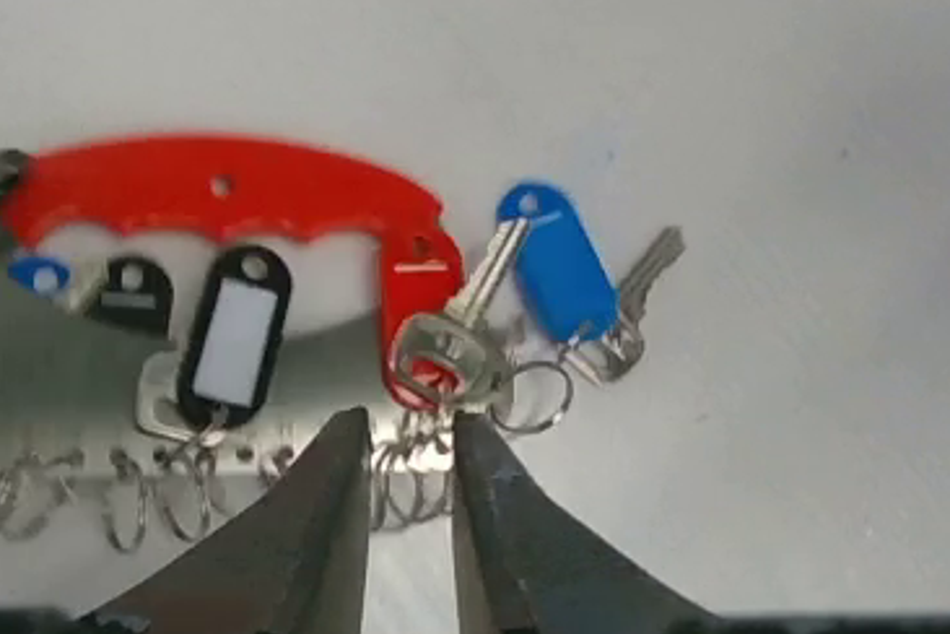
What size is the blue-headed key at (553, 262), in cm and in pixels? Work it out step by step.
Real span: about 4.8 cm
Opposite edges: (514, 186), (592, 338)
Span in pixels = sqrt((592 - 514)^2 + (338 - 186)^2) = 171 px
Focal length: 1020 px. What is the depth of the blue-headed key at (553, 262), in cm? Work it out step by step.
Depth = focal length * real span / span in pixels = 1020 * 4.8 / 171 = 28.6 cm
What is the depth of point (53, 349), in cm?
25.1
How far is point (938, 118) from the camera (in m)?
0.322
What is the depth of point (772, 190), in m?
0.303
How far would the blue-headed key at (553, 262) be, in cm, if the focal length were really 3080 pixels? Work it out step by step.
Depth = focal length * real span / span in pixels = 3080 * 4.8 / 171 = 86.5 cm
